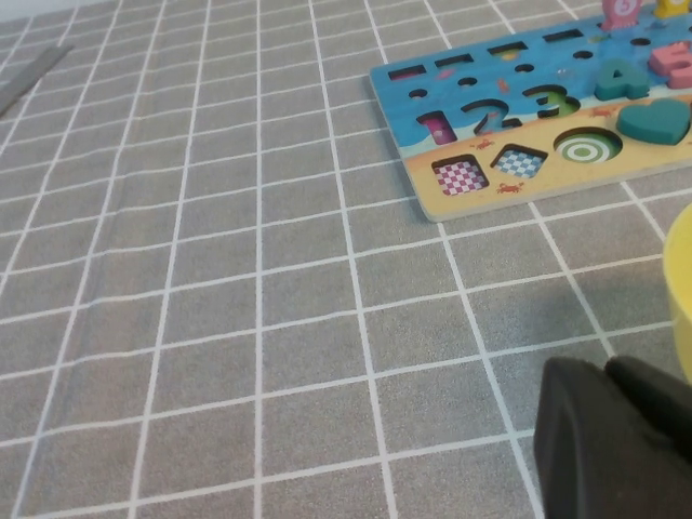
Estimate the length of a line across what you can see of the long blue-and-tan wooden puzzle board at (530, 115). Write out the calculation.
Real size ≈ 15.9 cm
Opposite edges: (396, 145), (665, 85)
Size in the image = √((665 - 396)² + (145 - 85)²) = 276 px
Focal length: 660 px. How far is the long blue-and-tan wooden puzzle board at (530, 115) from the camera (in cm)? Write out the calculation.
Distance from the camera = focal length · real size / size in the image = 660 · 15.9 / 276 = 38.0 cm
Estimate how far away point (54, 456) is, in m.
0.269
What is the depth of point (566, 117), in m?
0.377
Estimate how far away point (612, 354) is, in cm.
25.9
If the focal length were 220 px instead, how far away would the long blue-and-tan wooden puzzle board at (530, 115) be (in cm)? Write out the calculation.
Distance from the camera = focal length · real size / size in the image = 220 · 15.9 / 276 = 12.7 cm
